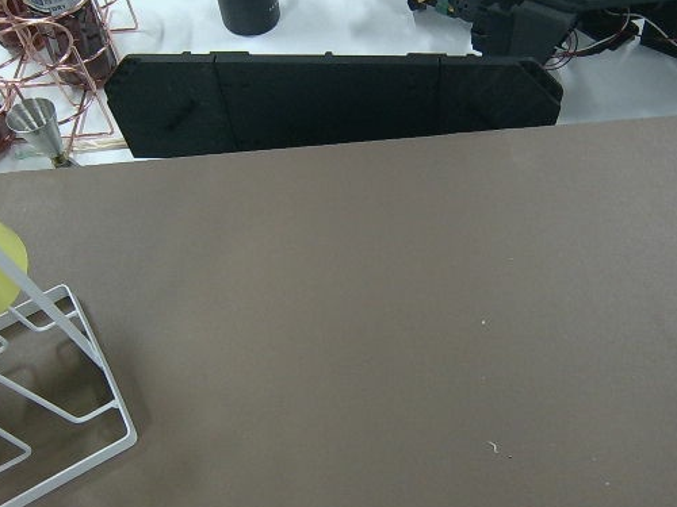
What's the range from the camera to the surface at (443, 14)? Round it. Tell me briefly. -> 76 cm, roughly.
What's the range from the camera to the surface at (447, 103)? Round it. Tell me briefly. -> 53 cm, roughly.
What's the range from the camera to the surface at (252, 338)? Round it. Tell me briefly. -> 44 cm, roughly.
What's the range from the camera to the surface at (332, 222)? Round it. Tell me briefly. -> 48 cm, roughly.
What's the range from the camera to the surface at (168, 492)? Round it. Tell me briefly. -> 38 cm, roughly.
